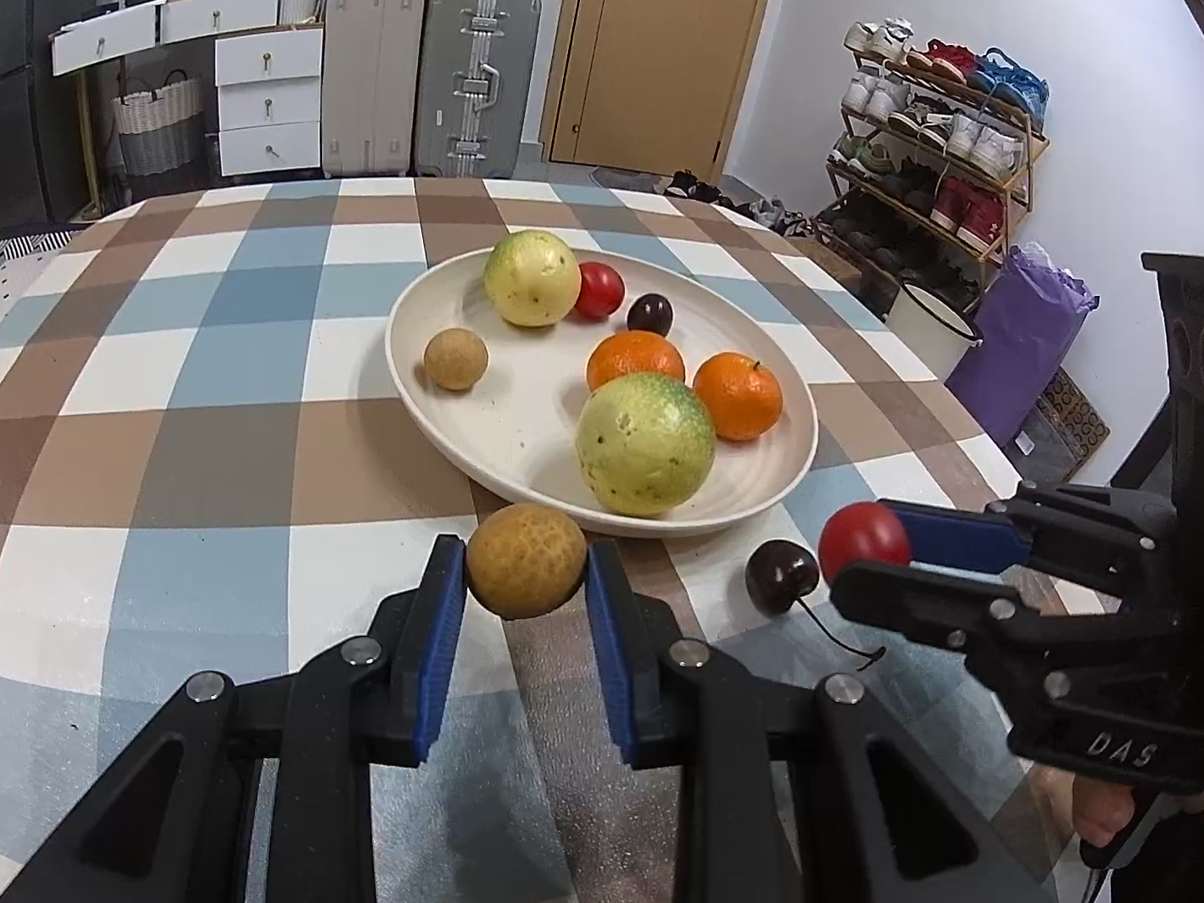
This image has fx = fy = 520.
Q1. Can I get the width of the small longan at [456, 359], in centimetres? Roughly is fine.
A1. ~3 centimetres

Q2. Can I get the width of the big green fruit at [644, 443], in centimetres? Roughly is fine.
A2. ~6 centimetres

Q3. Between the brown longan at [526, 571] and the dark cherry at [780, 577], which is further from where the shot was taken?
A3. the dark cherry

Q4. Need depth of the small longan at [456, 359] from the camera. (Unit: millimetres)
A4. ~240 millimetres

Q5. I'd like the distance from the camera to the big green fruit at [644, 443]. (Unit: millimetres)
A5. ~188 millimetres

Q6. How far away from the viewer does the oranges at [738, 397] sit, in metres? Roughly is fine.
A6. ~0.25 metres

